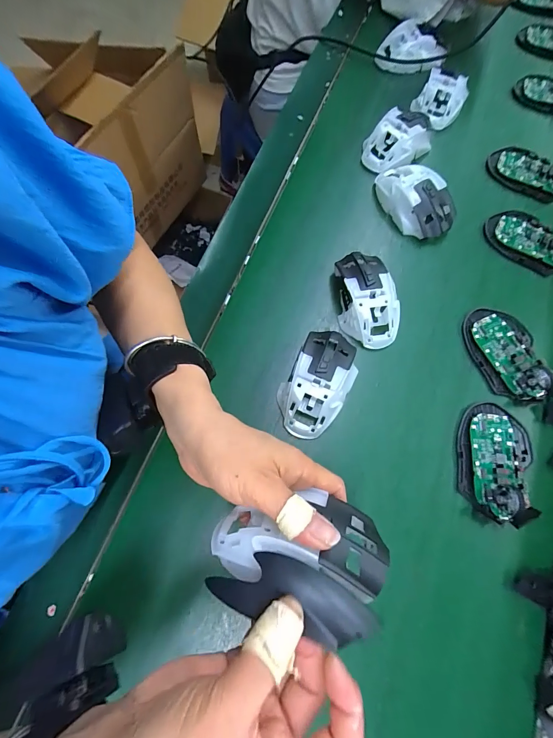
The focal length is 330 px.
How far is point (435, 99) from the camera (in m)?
0.46
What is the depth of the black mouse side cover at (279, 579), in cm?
18.8
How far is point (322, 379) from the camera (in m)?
0.33
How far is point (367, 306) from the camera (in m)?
0.36
